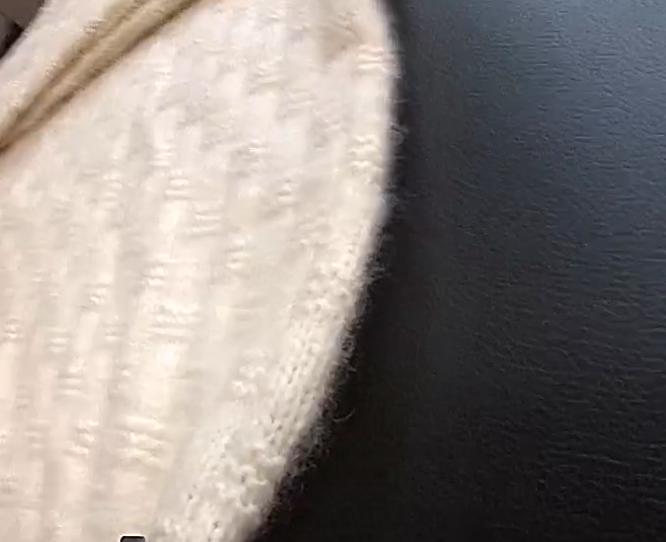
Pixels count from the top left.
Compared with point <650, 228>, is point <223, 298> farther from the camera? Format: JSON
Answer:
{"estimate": true}
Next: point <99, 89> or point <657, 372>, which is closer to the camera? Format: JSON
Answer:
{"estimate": "point <657, 372>"}
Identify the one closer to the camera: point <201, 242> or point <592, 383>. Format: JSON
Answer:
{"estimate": "point <592, 383>"}
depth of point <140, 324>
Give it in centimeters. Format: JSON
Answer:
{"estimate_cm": 18.8}
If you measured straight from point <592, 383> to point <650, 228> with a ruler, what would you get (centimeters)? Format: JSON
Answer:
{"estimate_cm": 3.8}
